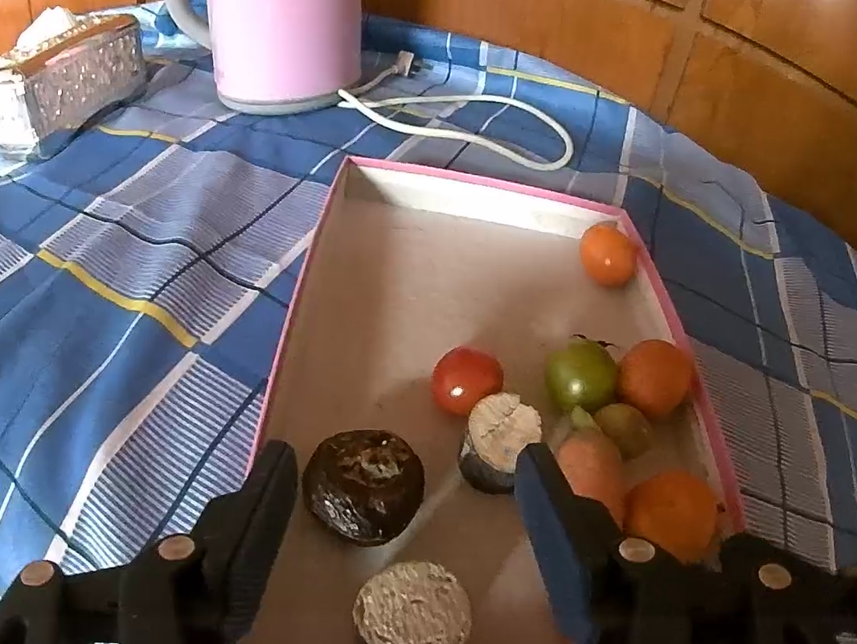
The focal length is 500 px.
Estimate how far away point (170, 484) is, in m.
0.170
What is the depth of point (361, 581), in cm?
15.2
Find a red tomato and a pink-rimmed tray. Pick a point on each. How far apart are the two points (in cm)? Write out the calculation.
Red tomato: at (464, 376), depth ≈ 19.5 cm
Pink-rimmed tray: at (424, 263), depth ≈ 27.2 cm
Gap in the image plane ≈ 5.5 cm
Depth gap = 27.2 − 19.5 = 7.7 cm
Distance = √(gap in the image plane² + depth gap²) = √(5.5² + 7.7²) = 9.5 cm
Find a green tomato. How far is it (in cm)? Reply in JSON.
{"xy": [580, 372], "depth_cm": 19.9}
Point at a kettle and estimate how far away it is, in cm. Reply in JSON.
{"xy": [280, 26], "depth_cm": 35.3}
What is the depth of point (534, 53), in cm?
47.8
